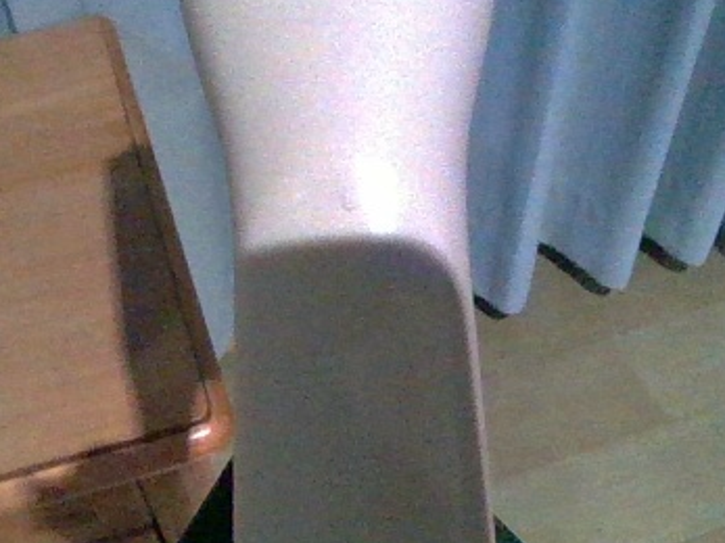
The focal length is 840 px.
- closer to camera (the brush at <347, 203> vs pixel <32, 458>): The brush at <347, 203>.
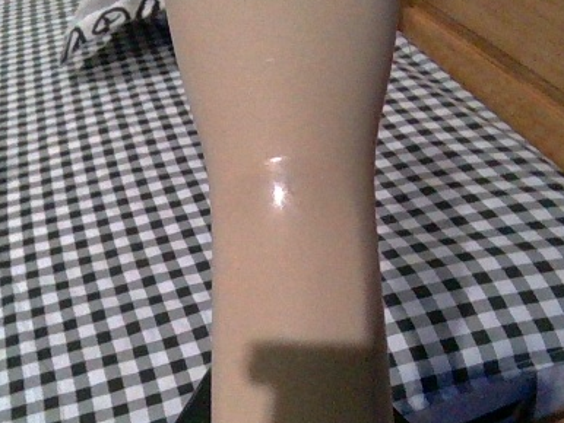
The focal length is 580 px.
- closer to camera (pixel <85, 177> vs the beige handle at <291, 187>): The beige handle at <291, 187>.
